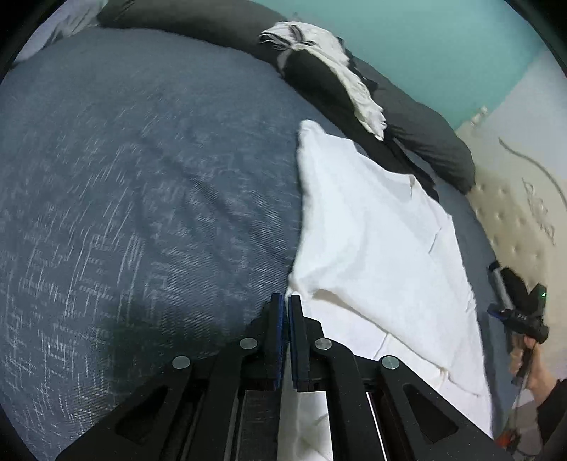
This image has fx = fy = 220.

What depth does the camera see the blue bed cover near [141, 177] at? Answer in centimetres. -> 12.1 centimetres
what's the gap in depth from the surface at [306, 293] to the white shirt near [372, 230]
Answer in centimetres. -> 7.5 centimetres
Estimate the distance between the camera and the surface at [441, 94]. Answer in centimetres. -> 72.5 centimetres
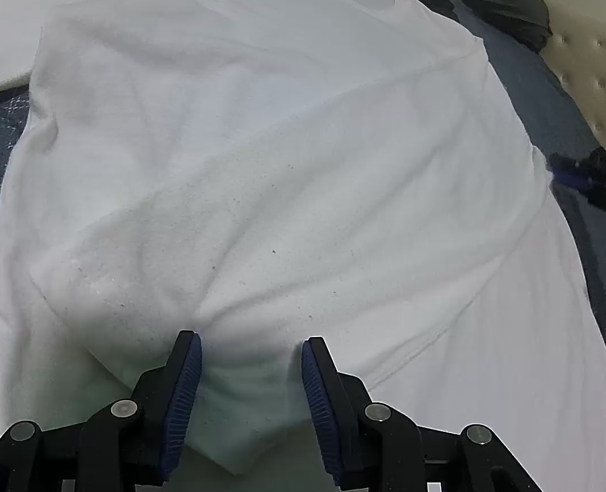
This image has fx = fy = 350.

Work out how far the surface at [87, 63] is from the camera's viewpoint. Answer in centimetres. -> 10.4 centimetres
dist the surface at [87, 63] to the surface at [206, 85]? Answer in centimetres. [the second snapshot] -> 5.4 centimetres
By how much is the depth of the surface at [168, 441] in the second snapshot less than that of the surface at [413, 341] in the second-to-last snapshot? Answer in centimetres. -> 10.0 centimetres
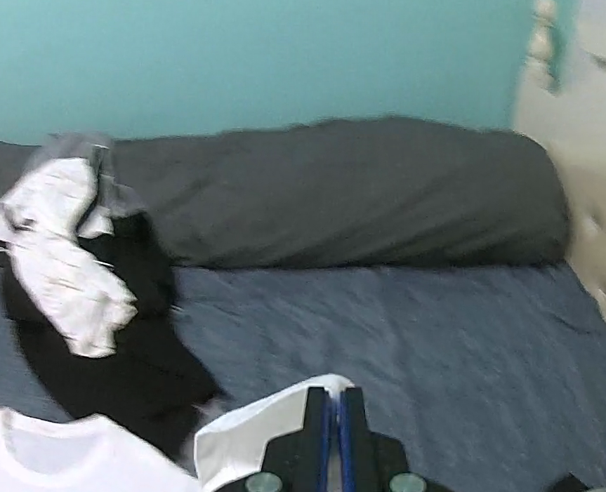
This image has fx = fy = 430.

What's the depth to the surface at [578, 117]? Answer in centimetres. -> 70.6 centimetres
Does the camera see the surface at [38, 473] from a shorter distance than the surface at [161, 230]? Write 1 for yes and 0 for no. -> 1
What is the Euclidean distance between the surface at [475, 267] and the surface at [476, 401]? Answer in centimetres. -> 30.1 centimetres
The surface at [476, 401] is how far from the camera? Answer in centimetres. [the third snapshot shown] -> 52.5 centimetres
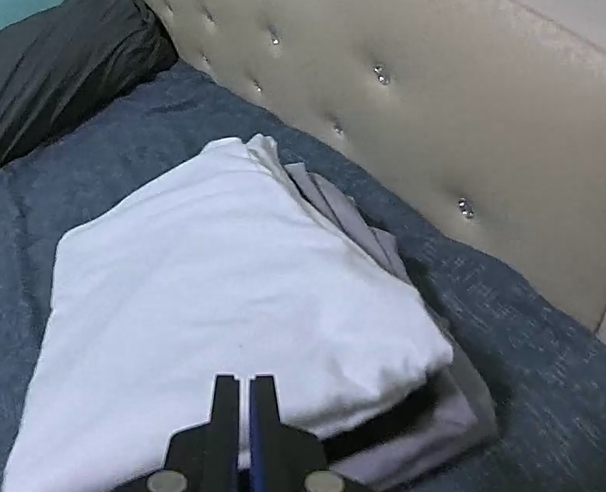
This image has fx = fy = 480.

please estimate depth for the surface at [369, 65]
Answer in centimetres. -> 38.7 centimetres
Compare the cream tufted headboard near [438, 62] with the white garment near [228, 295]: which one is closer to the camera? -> The white garment
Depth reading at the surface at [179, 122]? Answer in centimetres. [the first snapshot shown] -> 16.8 centimetres
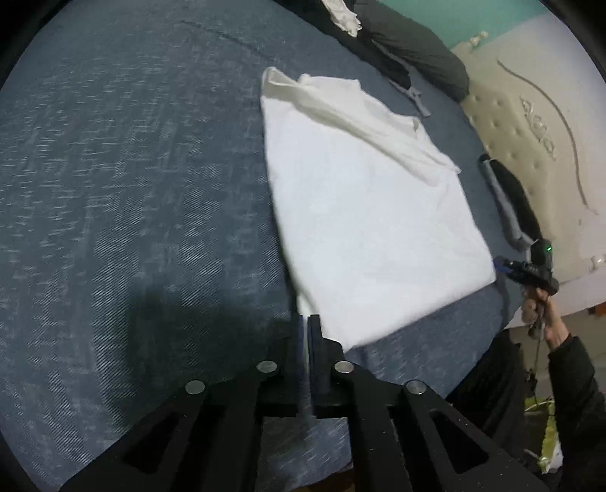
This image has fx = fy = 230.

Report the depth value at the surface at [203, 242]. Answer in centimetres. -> 12.5 centimetres
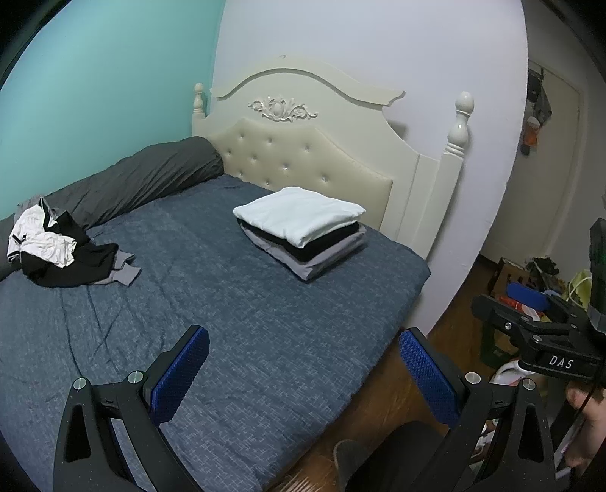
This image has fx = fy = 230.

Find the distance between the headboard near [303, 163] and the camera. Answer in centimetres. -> 83.1 centimetres
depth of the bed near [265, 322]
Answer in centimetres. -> 46.5 centimetres
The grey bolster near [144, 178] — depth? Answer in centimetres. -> 80.1 centimetres
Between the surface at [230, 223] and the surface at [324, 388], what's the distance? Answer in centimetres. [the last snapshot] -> 61.6 centimetres
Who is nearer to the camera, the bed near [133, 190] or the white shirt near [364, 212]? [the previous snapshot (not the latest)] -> The bed
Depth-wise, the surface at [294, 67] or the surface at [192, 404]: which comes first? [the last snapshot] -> The surface at [192, 404]
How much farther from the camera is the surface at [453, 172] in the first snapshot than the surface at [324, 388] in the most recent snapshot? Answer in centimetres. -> 40.0 centimetres
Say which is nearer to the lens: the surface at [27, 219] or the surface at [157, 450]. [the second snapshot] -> The surface at [157, 450]
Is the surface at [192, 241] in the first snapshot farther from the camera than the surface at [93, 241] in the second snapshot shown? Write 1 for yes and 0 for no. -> 1
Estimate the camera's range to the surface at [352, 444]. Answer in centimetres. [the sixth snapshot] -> 56.8 centimetres
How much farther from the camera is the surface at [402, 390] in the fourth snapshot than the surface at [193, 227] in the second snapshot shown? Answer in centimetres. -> 7.7 centimetres
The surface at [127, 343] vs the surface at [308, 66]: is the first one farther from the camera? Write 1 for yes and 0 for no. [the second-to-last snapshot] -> 0
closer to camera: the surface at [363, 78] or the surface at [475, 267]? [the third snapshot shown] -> The surface at [475, 267]
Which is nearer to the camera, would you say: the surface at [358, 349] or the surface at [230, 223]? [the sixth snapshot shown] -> The surface at [358, 349]
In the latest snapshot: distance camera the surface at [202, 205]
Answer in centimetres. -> 86.3 centimetres
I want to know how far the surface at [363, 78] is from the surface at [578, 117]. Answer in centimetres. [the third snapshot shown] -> 47.8 centimetres
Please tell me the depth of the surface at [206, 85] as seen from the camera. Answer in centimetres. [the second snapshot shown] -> 13.9 centimetres
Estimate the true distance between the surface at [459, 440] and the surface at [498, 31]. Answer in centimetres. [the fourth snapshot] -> 23.8 centimetres
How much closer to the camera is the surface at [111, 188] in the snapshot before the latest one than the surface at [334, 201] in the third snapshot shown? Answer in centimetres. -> 65.2 centimetres
